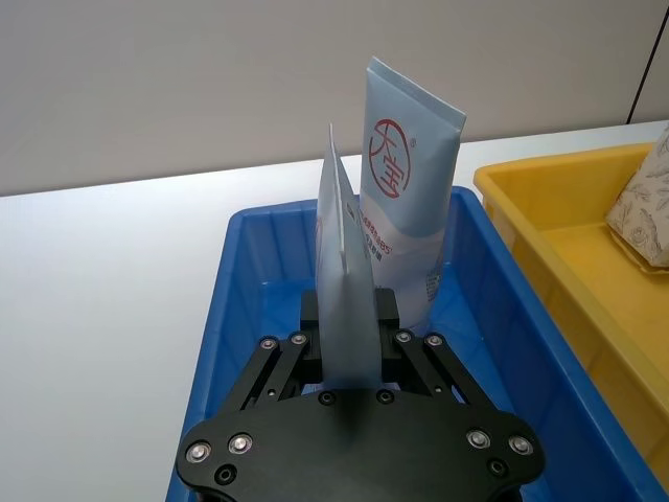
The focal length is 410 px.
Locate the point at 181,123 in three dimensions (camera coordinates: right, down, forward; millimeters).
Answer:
(-162, -137, 437)

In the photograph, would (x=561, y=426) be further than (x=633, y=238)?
No

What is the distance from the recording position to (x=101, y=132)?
42.6 cm

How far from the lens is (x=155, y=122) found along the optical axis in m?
0.432

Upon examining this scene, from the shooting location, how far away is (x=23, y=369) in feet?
0.934

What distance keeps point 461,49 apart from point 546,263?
0.289 m

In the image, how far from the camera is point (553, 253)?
249mm

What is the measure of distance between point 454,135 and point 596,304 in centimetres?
12.8

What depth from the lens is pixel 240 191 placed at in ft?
1.422

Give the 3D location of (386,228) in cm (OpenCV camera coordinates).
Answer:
(2.9, -1.3, 22.5)

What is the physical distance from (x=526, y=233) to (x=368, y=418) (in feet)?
0.665

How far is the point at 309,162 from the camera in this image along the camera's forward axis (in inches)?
18.63

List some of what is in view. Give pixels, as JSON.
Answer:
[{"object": "tube", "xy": [342, 251]}]

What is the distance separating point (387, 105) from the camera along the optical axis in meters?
0.200

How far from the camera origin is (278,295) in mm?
338

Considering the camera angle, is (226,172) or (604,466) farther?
(226,172)

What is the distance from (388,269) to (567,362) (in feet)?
0.327

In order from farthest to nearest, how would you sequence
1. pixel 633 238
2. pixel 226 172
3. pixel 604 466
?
pixel 226 172 → pixel 633 238 → pixel 604 466
